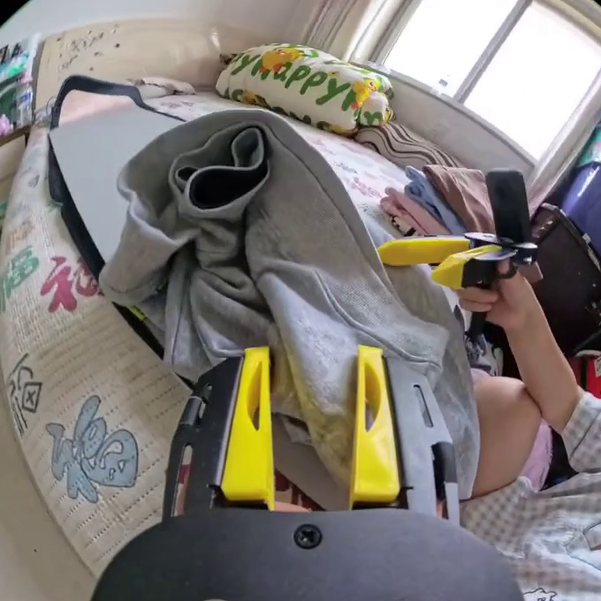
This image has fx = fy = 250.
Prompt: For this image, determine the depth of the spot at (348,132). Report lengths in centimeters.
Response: 129.9 cm

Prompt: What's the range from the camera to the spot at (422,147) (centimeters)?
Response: 121.5 cm

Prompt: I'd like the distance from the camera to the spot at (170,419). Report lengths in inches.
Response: 6.5 in

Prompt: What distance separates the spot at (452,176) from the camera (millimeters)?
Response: 520 mm

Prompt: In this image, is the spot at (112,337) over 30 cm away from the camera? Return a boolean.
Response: False

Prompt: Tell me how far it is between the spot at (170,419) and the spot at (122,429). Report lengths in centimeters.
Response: 4.2 cm

